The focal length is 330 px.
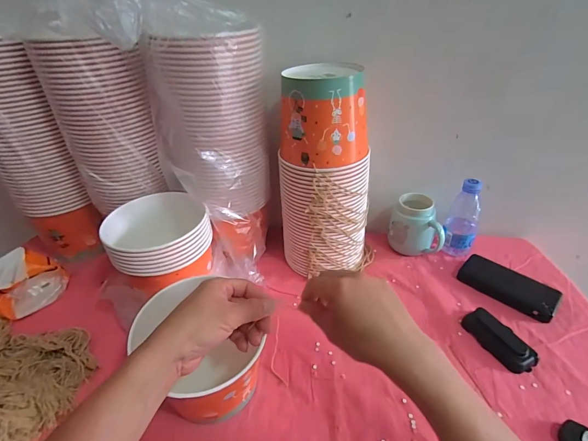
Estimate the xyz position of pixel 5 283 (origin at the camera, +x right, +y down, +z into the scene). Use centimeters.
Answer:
(-53.1, 11.5, 61.1)

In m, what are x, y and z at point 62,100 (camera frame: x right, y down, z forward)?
(-0.359, -0.185, 0.513)

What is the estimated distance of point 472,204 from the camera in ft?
2.117

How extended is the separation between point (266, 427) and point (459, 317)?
0.360 metres

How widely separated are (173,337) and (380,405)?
0.311m

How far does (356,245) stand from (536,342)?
1.069 ft

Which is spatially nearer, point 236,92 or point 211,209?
point 236,92

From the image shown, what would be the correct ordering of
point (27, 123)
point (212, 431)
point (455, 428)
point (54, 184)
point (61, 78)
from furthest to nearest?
1. point (54, 184)
2. point (27, 123)
3. point (61, 78)
4. point (212, 431)
5. point (455, 428)

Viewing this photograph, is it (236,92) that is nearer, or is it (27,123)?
(236,92)

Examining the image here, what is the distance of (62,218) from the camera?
2.182ft

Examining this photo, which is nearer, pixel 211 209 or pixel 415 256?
pixel 211 209

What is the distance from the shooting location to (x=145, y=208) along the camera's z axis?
1.921ft

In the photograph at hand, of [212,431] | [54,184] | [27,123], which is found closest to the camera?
[212,431]

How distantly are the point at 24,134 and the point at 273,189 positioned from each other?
0.435 meters

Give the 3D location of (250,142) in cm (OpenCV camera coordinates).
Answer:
(-7.2, -12.8, 54.6)

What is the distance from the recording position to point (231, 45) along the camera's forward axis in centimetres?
44.3

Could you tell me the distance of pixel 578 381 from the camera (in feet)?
1.557

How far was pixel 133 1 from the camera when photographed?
1.286 ft

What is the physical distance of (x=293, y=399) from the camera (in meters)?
0.469

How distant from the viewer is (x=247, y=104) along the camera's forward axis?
0.508 m

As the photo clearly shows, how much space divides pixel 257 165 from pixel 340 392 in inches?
15.13

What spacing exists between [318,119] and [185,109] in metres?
0.191

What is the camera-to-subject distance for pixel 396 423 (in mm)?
441
